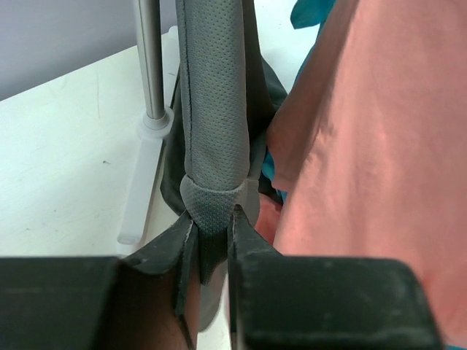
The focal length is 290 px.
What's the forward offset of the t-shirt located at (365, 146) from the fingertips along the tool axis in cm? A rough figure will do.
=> 8cm
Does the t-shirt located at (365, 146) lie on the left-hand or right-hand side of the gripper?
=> right
